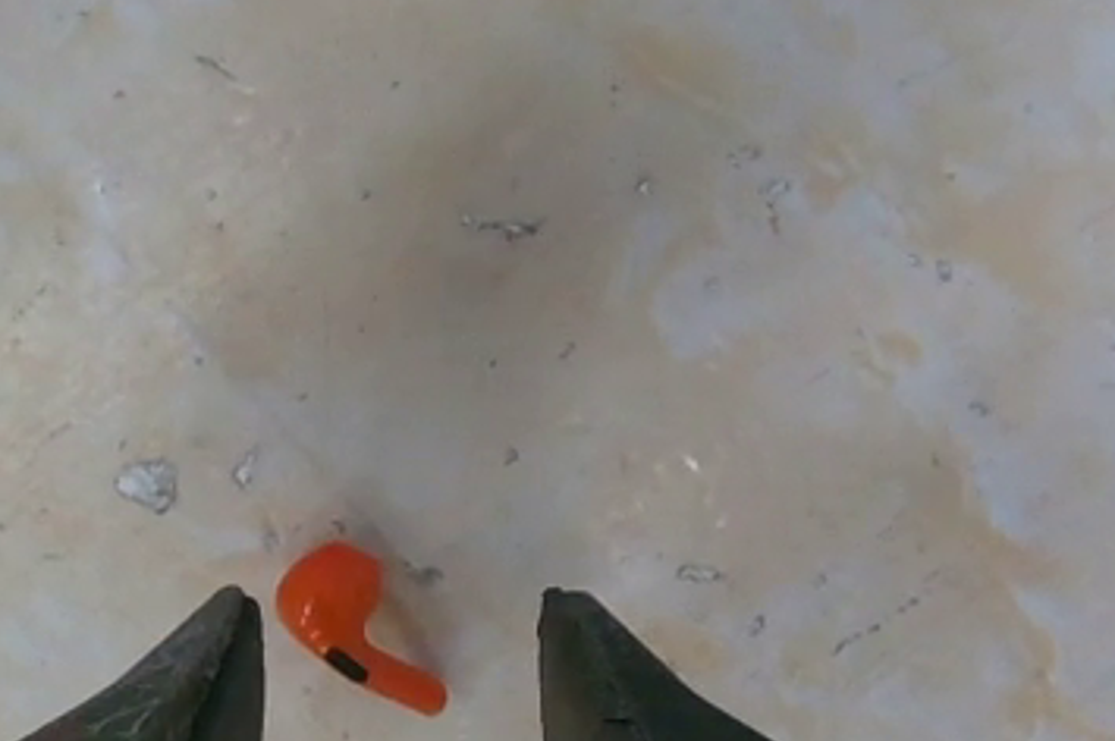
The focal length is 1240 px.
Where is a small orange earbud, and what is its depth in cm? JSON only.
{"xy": [331, 591], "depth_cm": 18.2}
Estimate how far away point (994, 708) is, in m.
0.20
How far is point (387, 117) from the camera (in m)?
0.17
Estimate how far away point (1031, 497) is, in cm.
19.0
